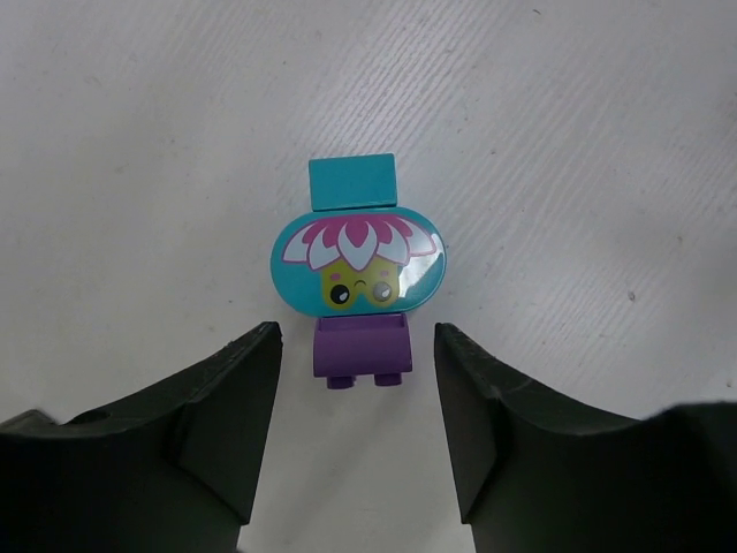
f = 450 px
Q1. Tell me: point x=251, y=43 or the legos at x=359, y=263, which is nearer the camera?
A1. legos at x=359, y=263

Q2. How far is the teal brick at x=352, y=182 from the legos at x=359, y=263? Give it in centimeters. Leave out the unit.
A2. 3.0

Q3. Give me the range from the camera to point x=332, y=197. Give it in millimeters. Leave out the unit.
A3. 164

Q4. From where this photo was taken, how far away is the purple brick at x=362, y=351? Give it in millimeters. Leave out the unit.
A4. 146

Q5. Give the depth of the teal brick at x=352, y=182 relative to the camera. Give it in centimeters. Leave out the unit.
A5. 16.4

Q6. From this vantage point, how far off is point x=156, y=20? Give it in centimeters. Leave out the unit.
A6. 18.6

